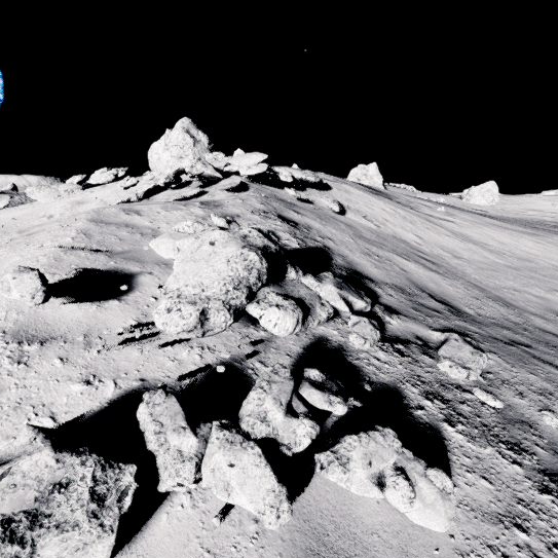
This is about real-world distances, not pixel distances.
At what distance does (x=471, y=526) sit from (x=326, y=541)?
113cm

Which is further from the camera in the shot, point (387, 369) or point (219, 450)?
point (387, 369)

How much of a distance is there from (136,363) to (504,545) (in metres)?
3.20

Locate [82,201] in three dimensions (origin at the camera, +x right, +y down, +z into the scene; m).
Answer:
(-8.62, -3.37, 14.14)

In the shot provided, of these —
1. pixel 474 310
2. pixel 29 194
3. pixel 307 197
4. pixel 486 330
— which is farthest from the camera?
pixel 29 194

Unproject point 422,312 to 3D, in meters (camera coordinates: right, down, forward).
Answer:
(2.45, 0.59, 5.74)

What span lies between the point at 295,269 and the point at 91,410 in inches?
105

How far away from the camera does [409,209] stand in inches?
677

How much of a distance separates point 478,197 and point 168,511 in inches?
1639

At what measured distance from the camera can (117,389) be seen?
2732mm

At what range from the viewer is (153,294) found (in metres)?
4.17

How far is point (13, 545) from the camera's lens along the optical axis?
1.43 m

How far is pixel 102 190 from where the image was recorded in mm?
15303

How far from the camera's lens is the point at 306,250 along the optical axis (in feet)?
21.9

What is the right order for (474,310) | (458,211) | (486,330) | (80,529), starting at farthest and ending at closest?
(458,211) > (474,310) > (486,330) > (80,529)

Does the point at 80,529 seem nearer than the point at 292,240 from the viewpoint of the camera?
Yes

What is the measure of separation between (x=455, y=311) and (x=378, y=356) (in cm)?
323

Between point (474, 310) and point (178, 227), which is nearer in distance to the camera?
point (178, 227)

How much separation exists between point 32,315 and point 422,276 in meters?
7.24

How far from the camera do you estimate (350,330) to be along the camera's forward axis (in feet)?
13.3

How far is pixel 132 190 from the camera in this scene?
14398 mm

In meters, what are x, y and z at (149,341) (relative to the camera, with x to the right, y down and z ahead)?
(-1.35, 0.66, 3.34)

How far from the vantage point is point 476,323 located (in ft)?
20.0
